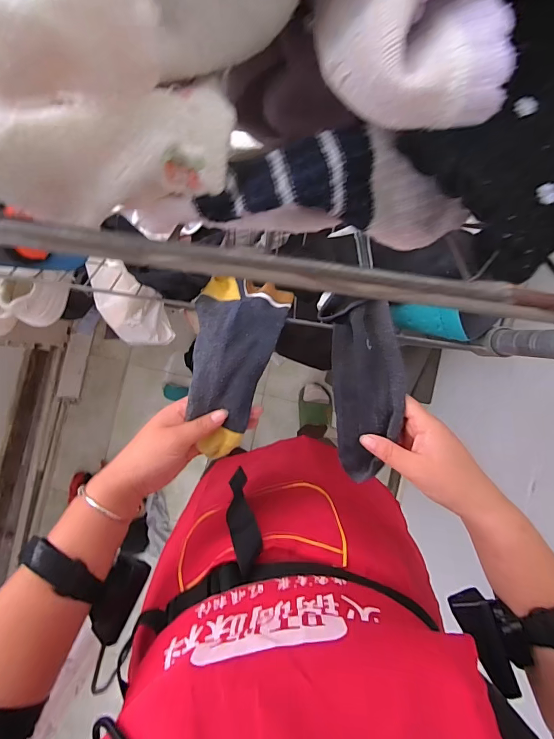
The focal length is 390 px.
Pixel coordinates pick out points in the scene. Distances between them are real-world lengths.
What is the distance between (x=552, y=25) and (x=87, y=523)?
0.437 metres

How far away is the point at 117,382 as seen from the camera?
143.3 cm

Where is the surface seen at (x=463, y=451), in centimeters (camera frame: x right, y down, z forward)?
(17.0, 7.1, 37.7)

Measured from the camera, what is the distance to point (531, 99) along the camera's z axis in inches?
3.79

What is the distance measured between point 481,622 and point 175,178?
0.421 metres

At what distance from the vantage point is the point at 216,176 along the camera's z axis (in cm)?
10.1

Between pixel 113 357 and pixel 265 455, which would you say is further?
pixel 113 357

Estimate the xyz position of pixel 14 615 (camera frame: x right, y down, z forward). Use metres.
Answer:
(-0.220, 0.202, 0.331)

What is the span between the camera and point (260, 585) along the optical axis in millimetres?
374

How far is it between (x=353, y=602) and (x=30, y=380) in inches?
50.80

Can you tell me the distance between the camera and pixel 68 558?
1.153 feet

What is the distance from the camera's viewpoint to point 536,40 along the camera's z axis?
0.312 ft

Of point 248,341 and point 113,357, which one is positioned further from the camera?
point 113,357

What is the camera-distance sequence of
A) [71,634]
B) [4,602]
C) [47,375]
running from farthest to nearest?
[47,375] → [71,634] → [4,602]

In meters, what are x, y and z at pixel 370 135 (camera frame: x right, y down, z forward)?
(0.026, -0.067, 0.106)

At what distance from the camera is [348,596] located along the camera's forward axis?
358 millimetres

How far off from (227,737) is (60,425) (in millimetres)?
1387

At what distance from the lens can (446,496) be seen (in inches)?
14.83

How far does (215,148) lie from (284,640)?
0.923 ft

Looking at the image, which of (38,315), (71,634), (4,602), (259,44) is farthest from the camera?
(38,315)

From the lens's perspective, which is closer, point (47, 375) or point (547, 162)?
point (547, 162)

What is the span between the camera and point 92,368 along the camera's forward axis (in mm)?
1385

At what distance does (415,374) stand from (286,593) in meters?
0.961
